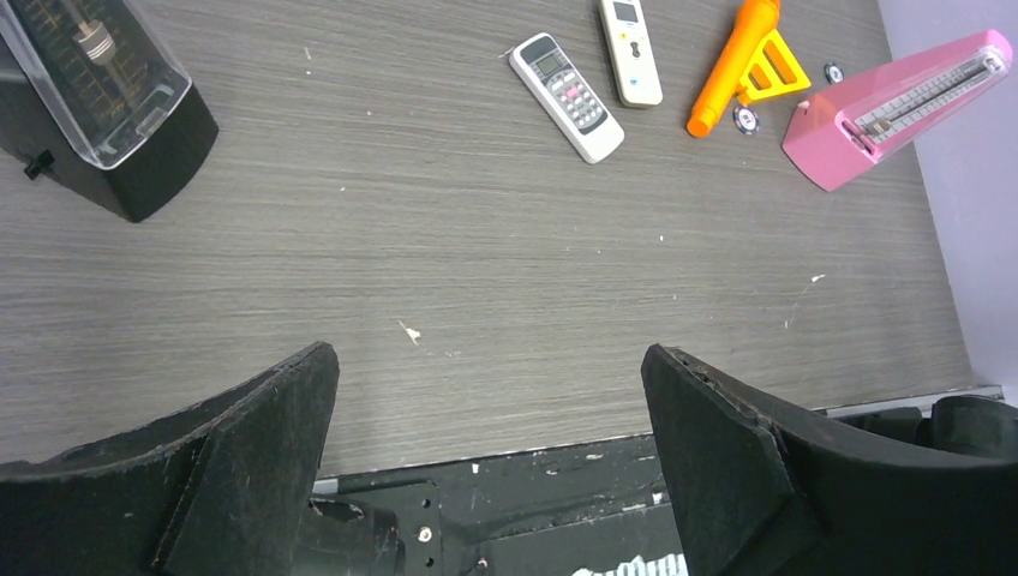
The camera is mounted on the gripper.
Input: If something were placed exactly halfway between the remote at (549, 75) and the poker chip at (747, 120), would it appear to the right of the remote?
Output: yes
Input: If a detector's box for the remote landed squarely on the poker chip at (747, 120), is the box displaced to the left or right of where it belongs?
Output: right
